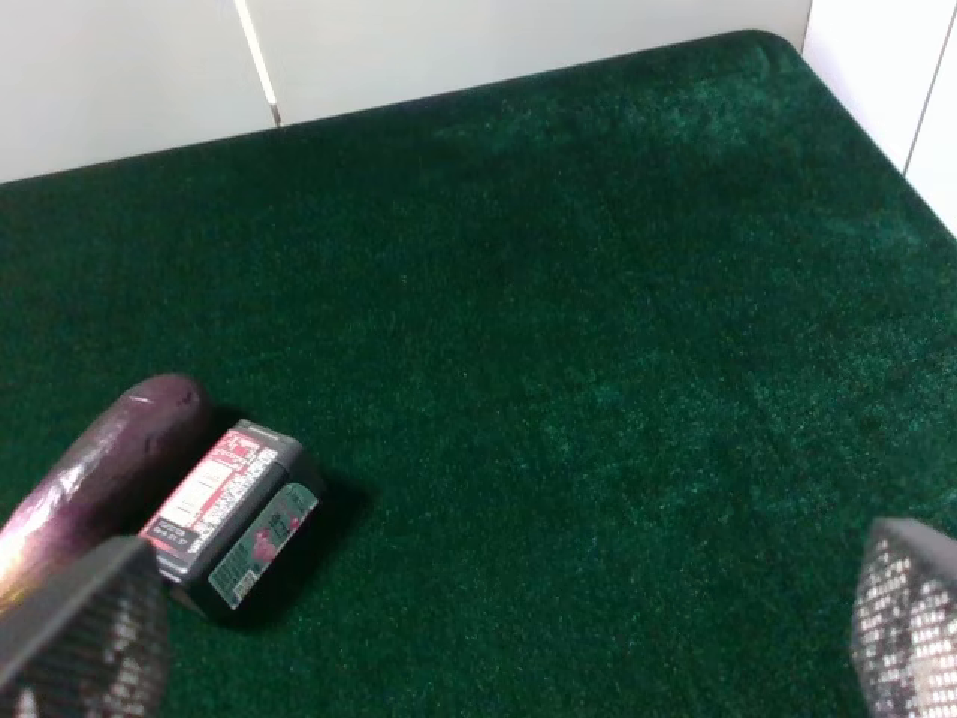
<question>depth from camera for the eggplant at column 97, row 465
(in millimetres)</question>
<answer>426 millimetres</answer>
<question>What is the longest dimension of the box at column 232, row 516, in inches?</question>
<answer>3.2 inches</answer>
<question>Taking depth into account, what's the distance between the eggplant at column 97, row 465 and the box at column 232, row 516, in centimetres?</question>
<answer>7.9 centimetres</answer>
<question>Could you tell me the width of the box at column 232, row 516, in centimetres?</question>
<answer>5.6 centimetres</answer>
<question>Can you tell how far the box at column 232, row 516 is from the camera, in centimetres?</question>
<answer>39.6 centimetres</answer>
